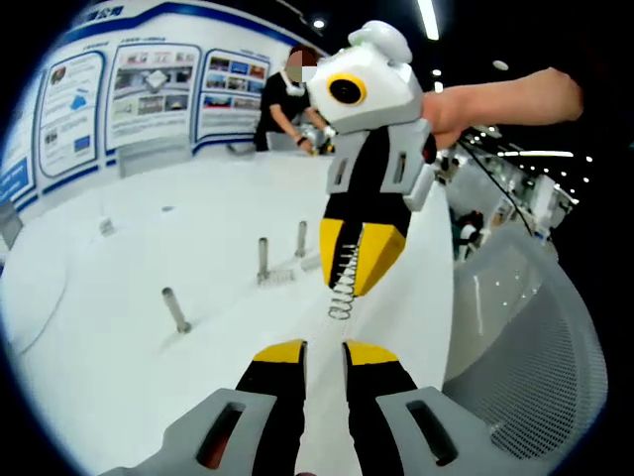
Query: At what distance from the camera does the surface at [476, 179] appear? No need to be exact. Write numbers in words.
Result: one hundred four centimetres
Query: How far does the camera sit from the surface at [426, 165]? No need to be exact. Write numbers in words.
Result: twelve centimetres
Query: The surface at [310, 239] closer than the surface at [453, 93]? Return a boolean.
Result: false
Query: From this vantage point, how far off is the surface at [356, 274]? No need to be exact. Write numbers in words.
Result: thirteen centimetres
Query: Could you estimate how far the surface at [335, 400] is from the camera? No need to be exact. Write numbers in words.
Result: fifteen centimetres
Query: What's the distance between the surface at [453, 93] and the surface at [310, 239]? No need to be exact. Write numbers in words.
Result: thirty-two centimetres
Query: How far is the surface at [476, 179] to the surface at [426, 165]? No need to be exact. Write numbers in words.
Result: one hundred thirty-seven centimetres
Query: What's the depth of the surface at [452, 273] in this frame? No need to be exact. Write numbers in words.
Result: thirty-five centimetres
